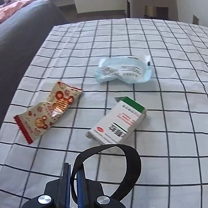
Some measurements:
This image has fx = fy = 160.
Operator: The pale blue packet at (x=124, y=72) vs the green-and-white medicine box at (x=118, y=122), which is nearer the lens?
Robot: the green-and-white medicine box
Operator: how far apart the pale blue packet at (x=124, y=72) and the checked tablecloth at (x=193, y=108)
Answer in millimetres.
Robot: 131mm
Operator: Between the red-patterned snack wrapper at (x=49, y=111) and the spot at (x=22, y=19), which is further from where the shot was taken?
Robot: the spot at (x=22, y=19)
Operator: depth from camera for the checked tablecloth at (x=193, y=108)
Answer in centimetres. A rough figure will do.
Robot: 25cm
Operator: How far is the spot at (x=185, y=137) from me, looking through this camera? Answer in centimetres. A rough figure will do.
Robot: 21cm
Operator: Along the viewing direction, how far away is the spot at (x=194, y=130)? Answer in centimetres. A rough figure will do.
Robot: 22cm
